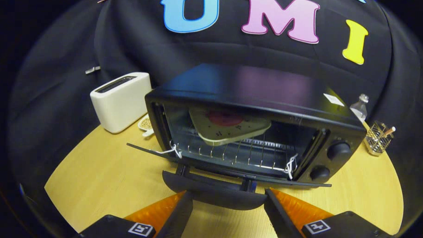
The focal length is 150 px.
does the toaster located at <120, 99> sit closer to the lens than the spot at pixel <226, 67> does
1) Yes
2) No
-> 2
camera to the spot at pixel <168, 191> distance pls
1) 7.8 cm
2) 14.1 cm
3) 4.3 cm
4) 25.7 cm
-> 4
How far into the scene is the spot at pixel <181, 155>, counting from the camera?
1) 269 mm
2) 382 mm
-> 1
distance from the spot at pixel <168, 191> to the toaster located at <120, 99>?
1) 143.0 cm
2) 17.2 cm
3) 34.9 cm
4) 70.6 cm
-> 3
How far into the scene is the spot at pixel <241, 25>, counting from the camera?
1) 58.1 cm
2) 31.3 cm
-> 1
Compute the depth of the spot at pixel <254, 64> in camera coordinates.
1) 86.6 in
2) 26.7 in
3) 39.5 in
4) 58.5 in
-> 2
